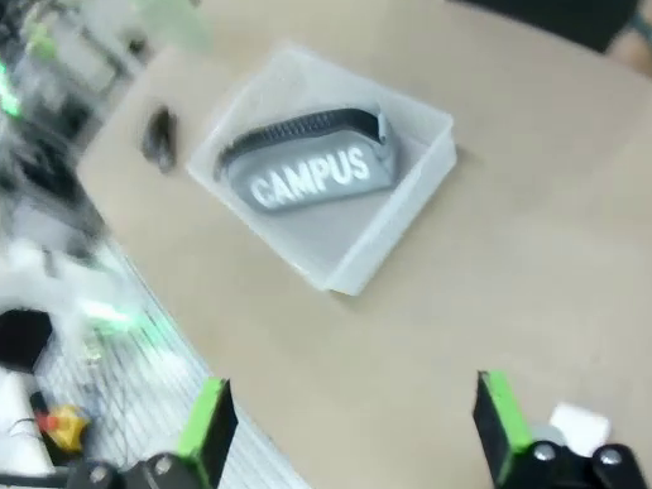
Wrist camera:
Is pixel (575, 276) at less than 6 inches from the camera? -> No.
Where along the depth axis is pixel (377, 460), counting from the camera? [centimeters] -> ~42.6 centimeters.
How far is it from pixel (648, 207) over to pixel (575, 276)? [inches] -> ~4.2 inches.
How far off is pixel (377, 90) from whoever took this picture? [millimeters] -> ~492 millimeters.
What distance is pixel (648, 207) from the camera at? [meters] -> ~0.374 meters.
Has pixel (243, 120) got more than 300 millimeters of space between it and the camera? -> Yes.
